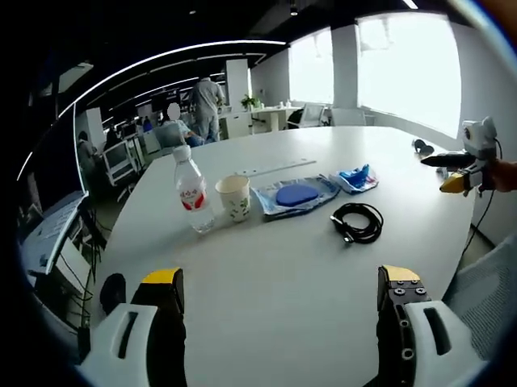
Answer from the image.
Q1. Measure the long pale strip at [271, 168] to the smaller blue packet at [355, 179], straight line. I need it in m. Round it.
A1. around 0.28 m

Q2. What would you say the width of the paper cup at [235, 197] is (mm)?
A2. around 56 mm

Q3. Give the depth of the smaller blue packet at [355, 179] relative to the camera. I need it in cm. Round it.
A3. around 45 cm

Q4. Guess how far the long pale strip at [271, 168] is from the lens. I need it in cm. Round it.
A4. around 58 cm

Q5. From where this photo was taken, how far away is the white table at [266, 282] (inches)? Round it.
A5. around 9 in

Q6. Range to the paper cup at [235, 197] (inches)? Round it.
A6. around 12 in

